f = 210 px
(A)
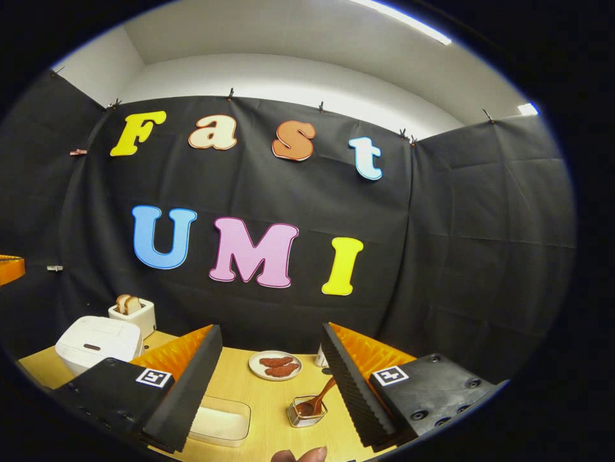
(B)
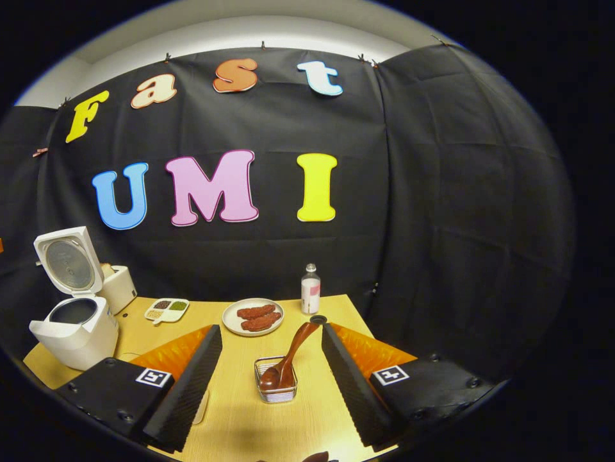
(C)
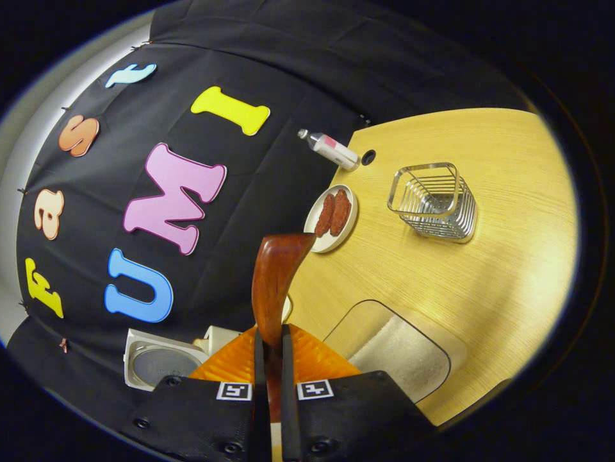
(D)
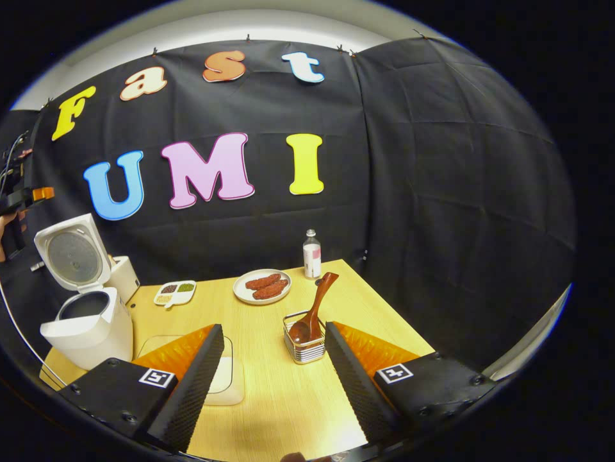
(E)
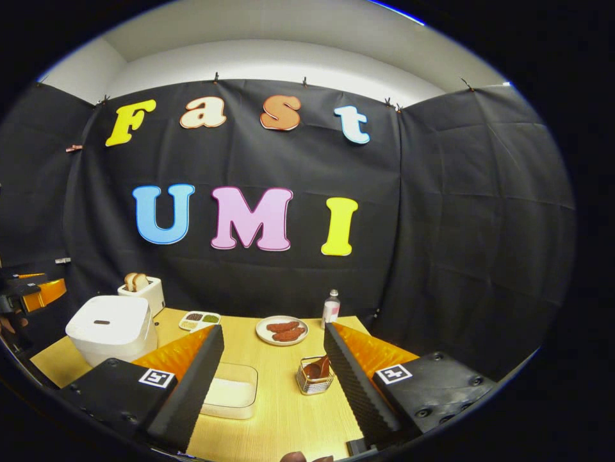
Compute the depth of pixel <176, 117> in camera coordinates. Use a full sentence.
Pixel <176, 117> lies at roughly 71.1 centimetres from the camera.

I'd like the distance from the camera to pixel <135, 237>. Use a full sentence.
The range from the camera to pixel <135, 237> is 70.5 centimetres.

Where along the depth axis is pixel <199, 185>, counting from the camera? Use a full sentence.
From where the picture was taken, pixel <199, 185> is about 79.3 centimetres away.

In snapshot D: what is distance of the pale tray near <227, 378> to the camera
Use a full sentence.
Measured from the camera, the pale tray near <227, 378> is 29.4 centimetres away.

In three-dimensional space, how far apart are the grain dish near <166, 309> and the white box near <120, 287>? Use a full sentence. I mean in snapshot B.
Measured in 3D, the distance from the grain dish near <166, 309> to the white box near <120, 287> is 23.4 centimetres.

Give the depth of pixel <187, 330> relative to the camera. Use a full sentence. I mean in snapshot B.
The depth at pixel <187, 330> is 48.6 centimetres.

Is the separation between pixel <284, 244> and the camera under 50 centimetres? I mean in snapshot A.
nope

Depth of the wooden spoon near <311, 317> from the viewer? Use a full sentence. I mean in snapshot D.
Along the camera's viewing axis, the wooden spoon near <311, 317> is 39.6 centimetres out.

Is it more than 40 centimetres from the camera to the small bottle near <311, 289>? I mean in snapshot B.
yep

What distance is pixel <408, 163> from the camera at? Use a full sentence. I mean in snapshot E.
The distance from the camera to pixel <408, 163> is 96.8 centimetres.

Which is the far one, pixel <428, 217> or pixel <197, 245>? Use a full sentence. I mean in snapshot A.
Between pixel <428, 217> and pixel <197, 245>, the more distant from the lens is pixel <428, 217>.

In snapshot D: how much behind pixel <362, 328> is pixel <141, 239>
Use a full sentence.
Pixel <141, 239> is more remote from the camera than pixel <362, 328> by 20.7 centimetres.

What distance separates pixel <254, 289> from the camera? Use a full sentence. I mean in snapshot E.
Measured from the camera, pixel <254, 289> is 88.6 centimetres away.

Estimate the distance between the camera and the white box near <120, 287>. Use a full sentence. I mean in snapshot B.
In camera coordinates, the white box near <120, 287> has a depth of 51.6 centimetres.

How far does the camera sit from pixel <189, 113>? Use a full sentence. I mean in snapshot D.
From the lens, pixel <189, 113> is about 59.7 centimetres away.

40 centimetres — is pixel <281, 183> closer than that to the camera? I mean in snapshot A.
nope

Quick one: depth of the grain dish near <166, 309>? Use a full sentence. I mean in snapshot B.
The distance from the camera to the grain dish near <166, 309> comes out to 56.4 centimetres.

